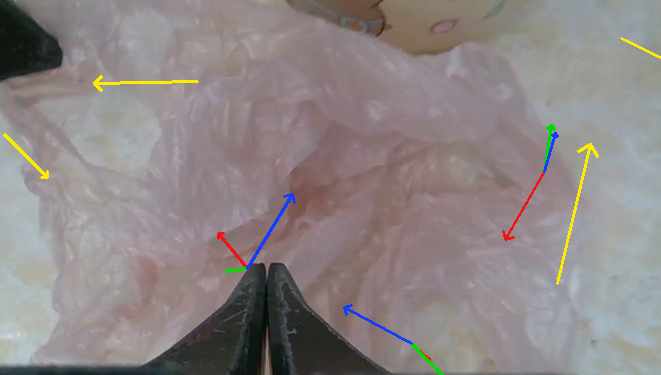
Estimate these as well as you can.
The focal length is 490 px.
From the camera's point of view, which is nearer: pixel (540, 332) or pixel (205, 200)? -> Pixel (205, 200).
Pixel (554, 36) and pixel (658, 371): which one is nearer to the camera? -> Pixel (658, 371).
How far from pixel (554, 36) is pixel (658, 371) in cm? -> 21.4 cm.
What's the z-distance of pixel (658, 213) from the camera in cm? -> 31.7 cm.
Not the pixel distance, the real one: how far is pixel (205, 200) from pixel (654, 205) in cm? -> 27.1 cm.
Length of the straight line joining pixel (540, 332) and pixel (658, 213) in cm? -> 10.4 cm.
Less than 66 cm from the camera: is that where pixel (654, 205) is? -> Yes.
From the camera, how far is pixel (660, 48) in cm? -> 34.1 cm.
